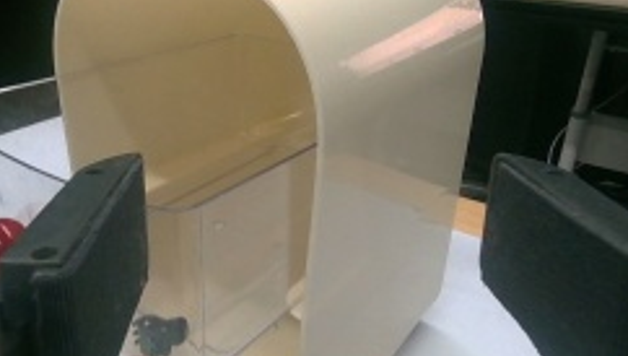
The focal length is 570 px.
Input: I'd like the distance from the camera to the cabinet at [354, 167]. Tell me briefly.
Output: Roughly 19 cm from the viewpoint.
Input: Is it more than 44 cm from the camera to pixel [92, 74]?
Output: no
Input: Of pixel [374, 131] and pixel [195, 310], which lies nearer to the camera? Tell me briefly.
Output: Pixel [195, 310] sits closer.
Input: Need the farther of pixel [535, 141] and pixel [585, 110] from the camera. Tell me briefly.
Output: Farther: pixel [535, 141]
Input: Check: pixel [491, 1] nearer than 62 cm to camera?
Output: no
Input: Depth estimate for pixel [374, 105], please. Tell me briefly.
Output: Around 19 cm.
Input: What's the spatial distance between the cabinet at [354, 167] and pixel [195, 310]? Tell me briefly.
Output: approx 7 cm
Input: In three-dimensional space, how far apart are pixel [585, 110] and pixel [374, 105]? Tell me briefly.
Output: ~163 cm
